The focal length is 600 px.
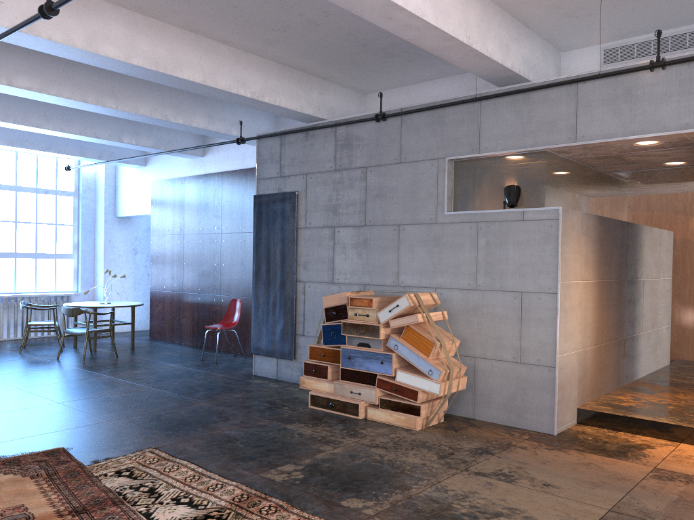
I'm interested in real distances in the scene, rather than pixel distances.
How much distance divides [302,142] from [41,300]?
7387 millimetres

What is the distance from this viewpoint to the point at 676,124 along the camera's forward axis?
16.3 ft

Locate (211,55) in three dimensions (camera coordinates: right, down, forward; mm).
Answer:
(-1741, -2343, 6466)

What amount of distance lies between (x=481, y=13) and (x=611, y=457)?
3972 mm

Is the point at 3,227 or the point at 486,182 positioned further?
the point at 3,227

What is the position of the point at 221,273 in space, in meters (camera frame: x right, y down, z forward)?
(-2.64, 0.01, 10.50)

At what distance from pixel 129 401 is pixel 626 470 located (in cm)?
508

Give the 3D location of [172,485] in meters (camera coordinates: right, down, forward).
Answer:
(-1.39, 1.48, 4.17)

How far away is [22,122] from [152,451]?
6.06m

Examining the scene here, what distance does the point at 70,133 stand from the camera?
9059 millimetres

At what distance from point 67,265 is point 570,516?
11848 millimetres

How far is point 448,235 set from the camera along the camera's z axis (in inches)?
251

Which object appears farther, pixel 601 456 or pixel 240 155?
pixel 240 155

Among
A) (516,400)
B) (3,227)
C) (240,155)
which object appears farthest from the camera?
(3,227)

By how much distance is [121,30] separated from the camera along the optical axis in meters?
5.69

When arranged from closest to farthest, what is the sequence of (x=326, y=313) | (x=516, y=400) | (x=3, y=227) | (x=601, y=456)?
(x=601, y=456) < (x=516, y=400) < (x=326, y=313) < (x=3, y=227)

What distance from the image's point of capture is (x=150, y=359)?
949 centimetres

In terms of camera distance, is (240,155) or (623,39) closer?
(623,39)

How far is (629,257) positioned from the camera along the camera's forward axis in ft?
23.9

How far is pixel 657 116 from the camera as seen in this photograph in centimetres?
507

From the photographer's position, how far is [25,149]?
10424mm

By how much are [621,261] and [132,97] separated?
6.40m

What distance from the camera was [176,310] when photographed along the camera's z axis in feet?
37.4
